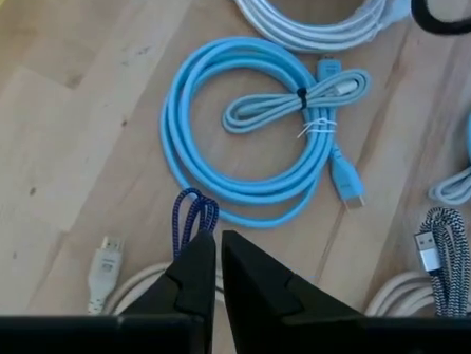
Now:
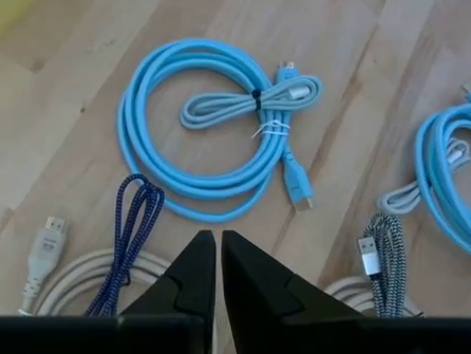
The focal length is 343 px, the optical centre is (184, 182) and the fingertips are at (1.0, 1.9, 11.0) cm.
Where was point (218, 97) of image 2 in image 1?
[261, 99]
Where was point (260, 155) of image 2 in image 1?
[308, 155]
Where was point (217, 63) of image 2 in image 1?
[259, 63]
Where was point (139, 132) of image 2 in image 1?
[185, 141]
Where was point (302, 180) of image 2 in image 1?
[352, 177]
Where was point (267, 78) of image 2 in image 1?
[311, 75]
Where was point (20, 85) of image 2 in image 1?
[59, 101]
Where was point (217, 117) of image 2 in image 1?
[262, 119]
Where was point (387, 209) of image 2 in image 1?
[440, 201]
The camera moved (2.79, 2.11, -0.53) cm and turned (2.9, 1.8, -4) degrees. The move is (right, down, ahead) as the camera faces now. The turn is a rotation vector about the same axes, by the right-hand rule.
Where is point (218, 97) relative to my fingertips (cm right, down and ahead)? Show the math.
Match in image 1: (261, 99)
Lens distortion: small
With the camera's turn undone = (261, 99) rotated by (-2.9, -1.8, 4) degrees = (254, 123)
Parallax in x = 254 - 218 = 36 px
Pixels from centre = 254 - 184 = 70 px
Depth = (focal length · move right - pixels from centre · move ahead) / parallax = (343 · 2.79 - 70 · (-0.53)) / 36 = (956.97 - (-37.1)) / 36 = 994.07 / 36 = 27.6 cm
Right of the camera = (x - centre x) · depth / focal length = (218 - 184) · 27.6 / 343 = 2.7 cm
Down from the camera = (y - centre y) · depth / focal length = (97 - 182) · 27.6 / 343 = -6.8 cm
From the fingertips = (right, down, depth) - fingertips = (2.7, -6.8, 27.6) - (1.0, 1.9, 11.0) = (1.7, -8.7, 16.6) cm
Between the fingers? no
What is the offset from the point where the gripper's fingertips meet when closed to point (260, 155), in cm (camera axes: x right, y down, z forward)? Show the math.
Match in image 1: (308, 155)
Lens distortion: small
With the camera's turn undone = (308, 155) rotated by (-2.9, -1.8, 4) degrees = (297, 181)
Parallax in x = 297 - 260 = 37 px
Pixels from centre = 297 - 184 = 113 px
Depth = (focal length · move right - pixels from centre · move ahead) / parallax = (343 · 2.79 - 113 · (-0.53)) / 37 = (956.97 - (-59.89)) / 37 = 1016.86 / 37 = 27.5 cm
Right of the camera = (x - centre x) · depth / focal length = (260 - 184) · 27.5 / 343 = 6.1 cm
Down from the camera = (y - centre y) · depth / focal length = (155 - 182) · 27.5 / 343 = -2.2 cm
From the fingertips = (right, down, depth) - fingertips = (6.1, -2.2, 27.5) - (1.0, 1.9, 11.0) = (5.1, -4.1, 16.5) cm
Between the fingers? no
